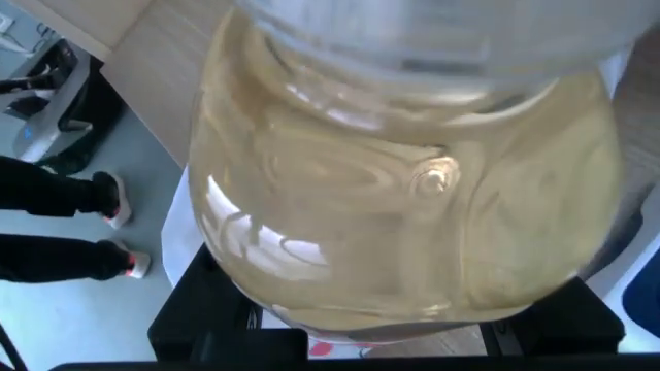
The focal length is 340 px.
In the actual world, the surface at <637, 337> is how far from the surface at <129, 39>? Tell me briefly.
approx 600 mm
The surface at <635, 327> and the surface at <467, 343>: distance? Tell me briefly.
~93 mm
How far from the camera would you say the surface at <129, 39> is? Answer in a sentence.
The depth is 475 mm.
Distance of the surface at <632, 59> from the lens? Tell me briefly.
239 mm or so.
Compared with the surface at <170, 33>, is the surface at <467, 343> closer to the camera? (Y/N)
Y
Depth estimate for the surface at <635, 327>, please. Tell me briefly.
Depth: 153 mm.
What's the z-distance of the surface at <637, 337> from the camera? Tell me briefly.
Approximately 152 mm.
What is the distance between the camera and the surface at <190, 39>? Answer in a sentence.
It's roughly 449 mm from the lens.
